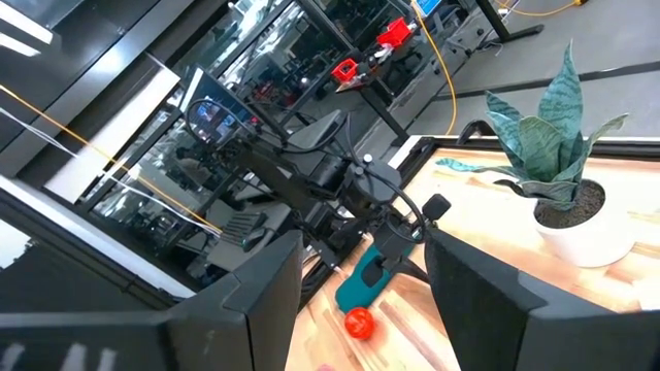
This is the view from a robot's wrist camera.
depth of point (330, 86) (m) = 3.86
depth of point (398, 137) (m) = 3.07
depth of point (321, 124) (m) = 1.48
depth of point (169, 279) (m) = 3.33
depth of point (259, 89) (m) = 3.68
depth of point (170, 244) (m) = 3.48
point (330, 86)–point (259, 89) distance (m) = 0.81
